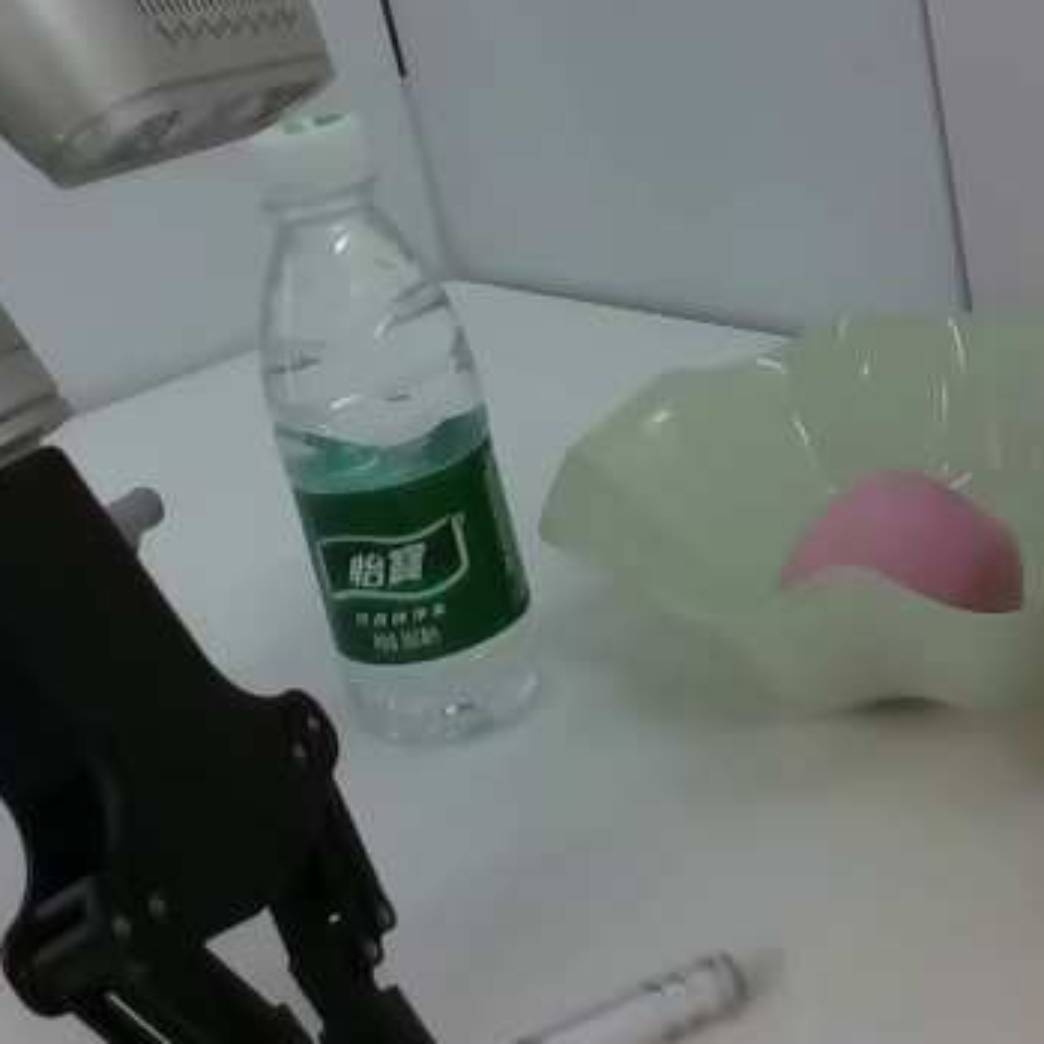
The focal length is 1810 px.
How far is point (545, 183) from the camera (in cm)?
92.4
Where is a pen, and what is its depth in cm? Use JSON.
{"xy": [629, 1030], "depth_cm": 37.8}
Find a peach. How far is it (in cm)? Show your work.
Position in the image: (898, 542)
Edges: (813, 524), (1017, 551)
Span in pixels = √((1017 − 813)² + (551 − 524)²) = 206 px
Physical span ≈ 5.4 cm
Distance from the camera = focal length × physical span / span in pixels = 1810 × 5.4 / 206 = 47.4 cm
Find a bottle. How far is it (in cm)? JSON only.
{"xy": [390, 524], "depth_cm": 49.1}
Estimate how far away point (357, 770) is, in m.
0.512
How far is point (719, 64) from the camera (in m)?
0.772
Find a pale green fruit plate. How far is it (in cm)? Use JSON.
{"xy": [704, 524], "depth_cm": 57.2}
